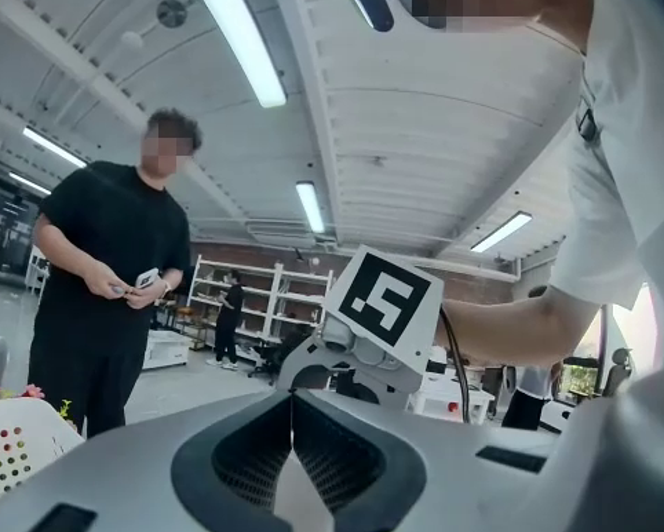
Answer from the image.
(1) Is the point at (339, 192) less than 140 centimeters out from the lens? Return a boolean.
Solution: False
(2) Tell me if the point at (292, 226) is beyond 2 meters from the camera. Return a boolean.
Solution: True
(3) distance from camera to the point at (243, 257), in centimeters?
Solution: About 440.0 centimeters.
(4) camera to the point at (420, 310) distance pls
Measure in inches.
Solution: Close to 5.7 inches.
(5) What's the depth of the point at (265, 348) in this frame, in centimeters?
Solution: Close to 314.4 centimeters.
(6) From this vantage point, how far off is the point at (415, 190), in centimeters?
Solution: It's about 275.3 centimeters away.
